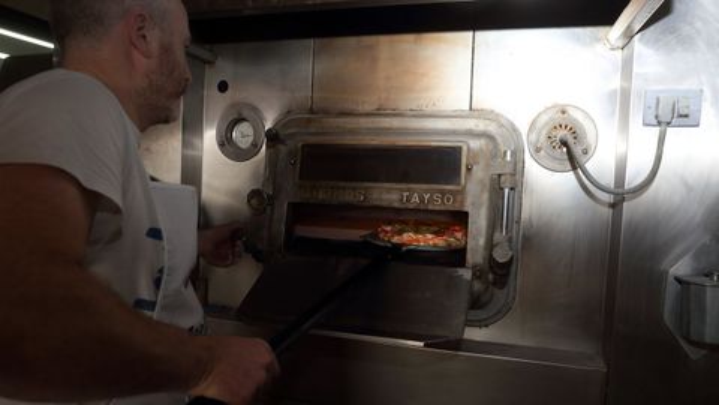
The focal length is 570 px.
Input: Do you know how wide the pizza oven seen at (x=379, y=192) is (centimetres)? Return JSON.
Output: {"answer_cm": 73.1}
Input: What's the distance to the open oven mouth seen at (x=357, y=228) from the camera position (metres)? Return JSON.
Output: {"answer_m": 1.686}
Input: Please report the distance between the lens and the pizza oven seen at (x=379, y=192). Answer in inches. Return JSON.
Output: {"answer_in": 64.4}
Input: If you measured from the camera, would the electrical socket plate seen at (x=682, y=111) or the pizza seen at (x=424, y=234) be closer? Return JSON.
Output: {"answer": "electrical socket plate"}
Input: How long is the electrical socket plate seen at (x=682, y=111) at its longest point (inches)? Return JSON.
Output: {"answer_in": 5.2}
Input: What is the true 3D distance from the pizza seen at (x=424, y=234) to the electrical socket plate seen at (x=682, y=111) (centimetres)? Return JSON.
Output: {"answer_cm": 71.9}
